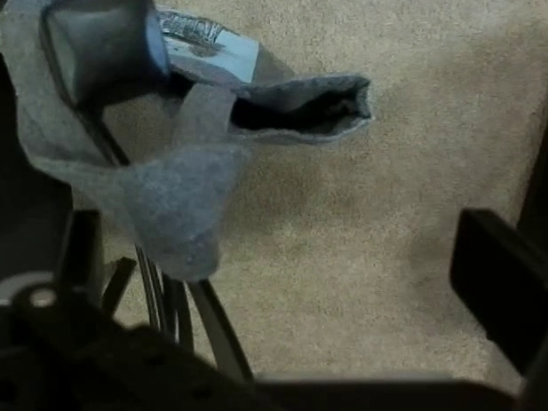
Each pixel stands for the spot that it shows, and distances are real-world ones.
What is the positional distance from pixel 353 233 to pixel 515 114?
31.5 cm

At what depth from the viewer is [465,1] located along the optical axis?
3.426 feet

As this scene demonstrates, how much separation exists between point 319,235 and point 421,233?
170 mm

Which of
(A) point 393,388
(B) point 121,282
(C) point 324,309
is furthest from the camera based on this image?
(C) point 324,309

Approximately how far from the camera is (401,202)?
1.127m

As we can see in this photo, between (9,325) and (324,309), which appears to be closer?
(9,325)

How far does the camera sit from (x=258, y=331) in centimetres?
116.1

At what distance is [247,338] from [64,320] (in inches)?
42.37

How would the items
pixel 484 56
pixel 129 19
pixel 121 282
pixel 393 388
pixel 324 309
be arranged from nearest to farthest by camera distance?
pixel 393 388, pixel 129 19, pixel 121 282, pixel 484 56, pixel 324 309

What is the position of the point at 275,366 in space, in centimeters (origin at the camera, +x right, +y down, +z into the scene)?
(-0.1, 28.4, 118.6)

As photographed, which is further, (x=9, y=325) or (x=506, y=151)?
(x=506, y=151)

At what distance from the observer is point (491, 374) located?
4.110 feet

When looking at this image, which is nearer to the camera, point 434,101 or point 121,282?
point 121,282

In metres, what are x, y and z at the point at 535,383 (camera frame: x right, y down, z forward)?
(0.033, 0.023, 0.093)

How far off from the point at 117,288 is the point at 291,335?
1.121ft

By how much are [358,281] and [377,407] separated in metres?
1.075

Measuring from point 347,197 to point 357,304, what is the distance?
0.641 ft

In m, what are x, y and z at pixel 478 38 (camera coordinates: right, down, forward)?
(0.309, -0.259, 1.065)

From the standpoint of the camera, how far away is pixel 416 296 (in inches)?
46.61

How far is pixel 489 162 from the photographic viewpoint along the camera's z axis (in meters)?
1.130

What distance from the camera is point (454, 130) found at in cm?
110.4

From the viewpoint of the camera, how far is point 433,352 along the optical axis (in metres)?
1.223

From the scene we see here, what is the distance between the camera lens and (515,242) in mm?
148
